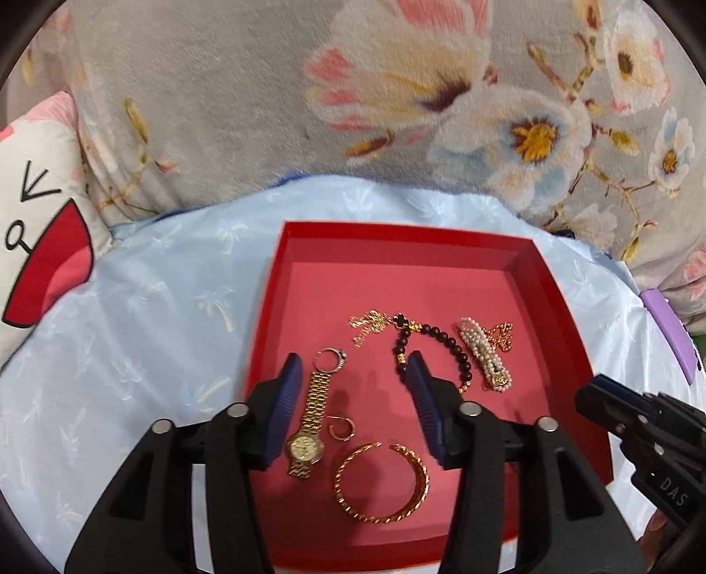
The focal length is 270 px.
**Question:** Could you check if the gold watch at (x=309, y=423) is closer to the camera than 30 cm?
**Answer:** yes

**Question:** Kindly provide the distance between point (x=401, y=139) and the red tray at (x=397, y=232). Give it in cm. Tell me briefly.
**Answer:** Looks like 11.7 cm.

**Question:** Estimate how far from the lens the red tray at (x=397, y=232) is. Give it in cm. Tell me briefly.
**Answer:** Depth: 23.0 cm.

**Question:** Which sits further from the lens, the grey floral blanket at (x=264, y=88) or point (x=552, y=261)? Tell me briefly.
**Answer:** Farther: point (x=552, y=261)

